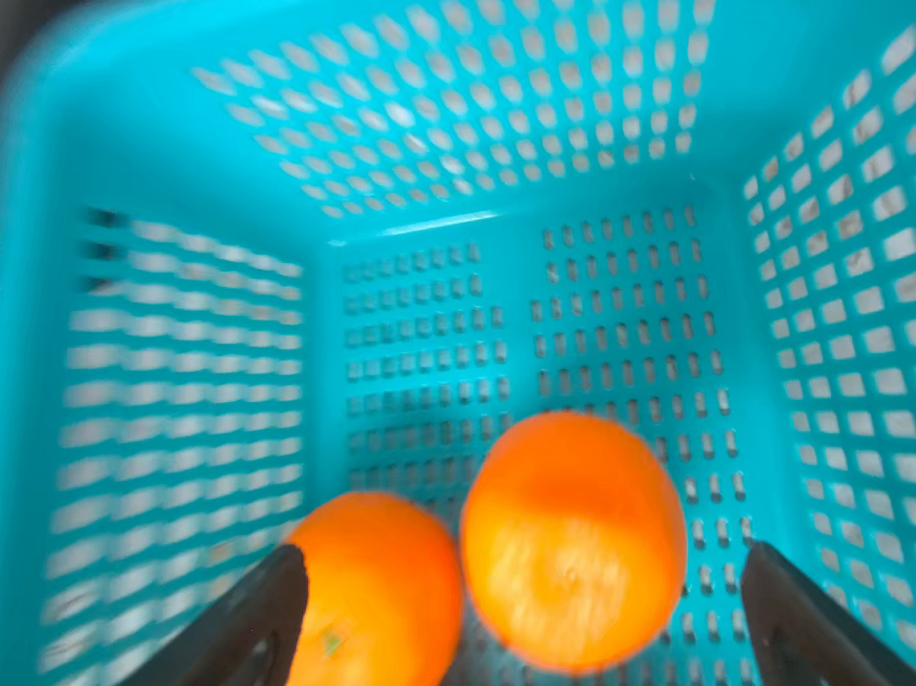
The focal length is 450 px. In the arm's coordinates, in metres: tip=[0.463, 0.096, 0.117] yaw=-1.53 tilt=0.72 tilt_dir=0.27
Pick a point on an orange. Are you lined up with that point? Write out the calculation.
Orange: at (571, 533)
Going straight down, the gripper lands at: (549, 534)
Gap right in the image: about 0.006 m
Gap up in the image: about 0.000 m
Image right, in the arm's axes = (cos(yaw), sin(yaw)) = (cos(-1.53), sin(-1.53)) = (0.041, -0.999)
Image up, in the arm's axes = (-sin(yaw), cos(yaw)) = (0.999, 0.041)
Move = gap right * image right + gap up * image up = 0.006 * (0.041, -0.999) + 0.000 * (0.999, 0.041) = (0.000, -0.006) m
New position = tip + move = (0.463, 0.096) + (0.000, -0.006) = (0.463, 0.090) m
Length of the move = sqrt(0.000^2 + (-0.006)^2) = 0.006 m
Lined up (within 0.02 m)? 0.006 < 0.02, so yes
